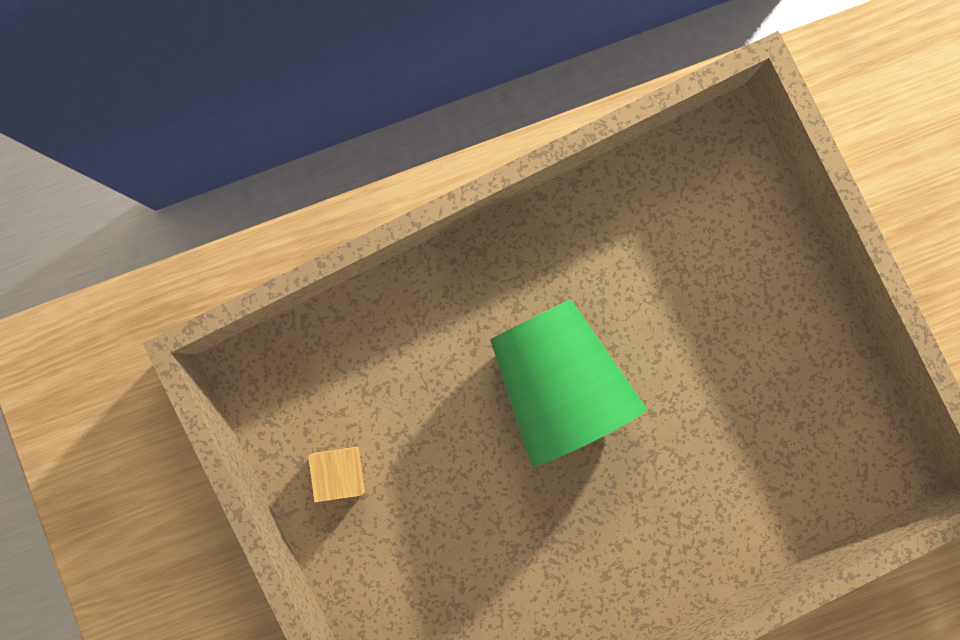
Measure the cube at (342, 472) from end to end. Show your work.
Actual size ≈ 3.0 cm
Endpoints: (311, 477), (361, 470)
Size in pixels = sqrt((361 - 311)^2 + (477 - 470)^2) = 50 px
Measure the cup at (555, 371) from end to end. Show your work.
Actual size ≈ 7.7 cm
Endpoints: (529, 319), (591, 441)
Size in pixels = sqrt((591 - 529)^2 + (441 - 319)^2) = 137 px
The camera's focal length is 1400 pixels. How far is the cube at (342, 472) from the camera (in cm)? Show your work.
Distance = focal length * actual size / size in pixels = 1400 * 3.0 / 50 = 84.0 cm
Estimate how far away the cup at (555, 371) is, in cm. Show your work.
Distance = focal length * actual size / size in pixels = 1400 * 7.7 / 137 = 78.7 cm
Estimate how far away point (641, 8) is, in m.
1.543
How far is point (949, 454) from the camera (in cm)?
82.1
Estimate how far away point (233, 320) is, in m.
0.785
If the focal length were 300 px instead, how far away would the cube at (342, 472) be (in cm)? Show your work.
Distance = focal length * actual size / size in pixels = 300 * 3.0 / 50 = 18.0 cm
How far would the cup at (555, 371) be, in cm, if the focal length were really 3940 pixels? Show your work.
Distance = focal length * actual size / size in pixels = 3940 * 7.7 / 137 = 221.4 cm
